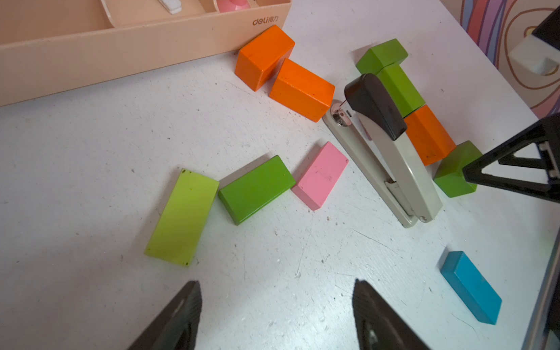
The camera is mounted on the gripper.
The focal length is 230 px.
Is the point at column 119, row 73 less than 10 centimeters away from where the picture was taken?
No.

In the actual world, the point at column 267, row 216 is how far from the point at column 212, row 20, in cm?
16.1 centimeters.

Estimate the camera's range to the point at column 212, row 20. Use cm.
18.4 centimeters.

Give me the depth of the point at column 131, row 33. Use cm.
15.5 centimeters.

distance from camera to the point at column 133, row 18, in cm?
17.4 centimeters.

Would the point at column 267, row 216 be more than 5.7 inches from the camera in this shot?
Yes.

